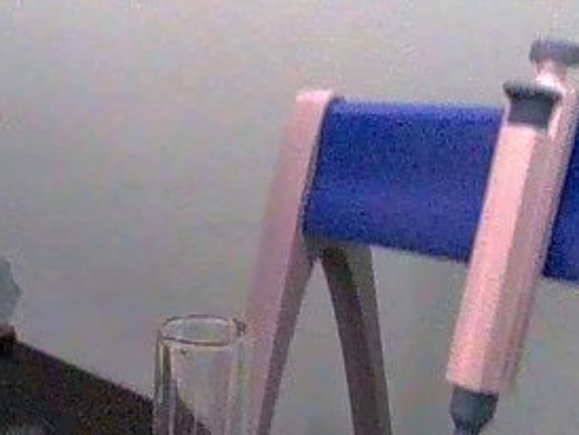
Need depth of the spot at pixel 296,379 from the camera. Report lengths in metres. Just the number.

0.609

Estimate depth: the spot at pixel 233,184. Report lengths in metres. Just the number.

0.624

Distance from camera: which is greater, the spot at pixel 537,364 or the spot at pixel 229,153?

spot at pixel 229,153

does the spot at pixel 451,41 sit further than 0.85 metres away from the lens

no

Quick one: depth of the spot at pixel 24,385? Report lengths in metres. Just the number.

0.726

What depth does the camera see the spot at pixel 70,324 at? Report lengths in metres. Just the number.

0.785

